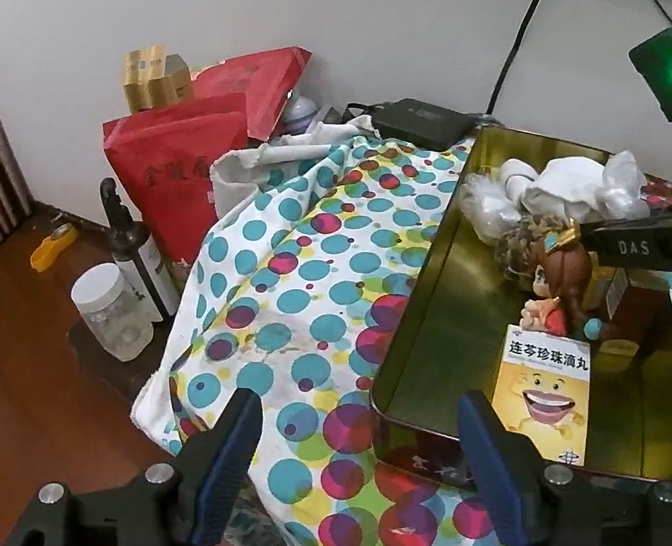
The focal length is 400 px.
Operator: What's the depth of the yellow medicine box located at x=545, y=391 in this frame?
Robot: 6.5 inches
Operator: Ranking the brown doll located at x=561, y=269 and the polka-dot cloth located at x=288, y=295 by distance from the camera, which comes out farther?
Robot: The polka-dot cloth
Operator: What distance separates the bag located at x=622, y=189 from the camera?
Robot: 7.4 inches
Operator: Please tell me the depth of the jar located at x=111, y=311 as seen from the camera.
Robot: 15.8 inches
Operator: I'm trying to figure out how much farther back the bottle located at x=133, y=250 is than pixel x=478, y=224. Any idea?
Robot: 4.8 inches
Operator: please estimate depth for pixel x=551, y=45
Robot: 14.7 inches
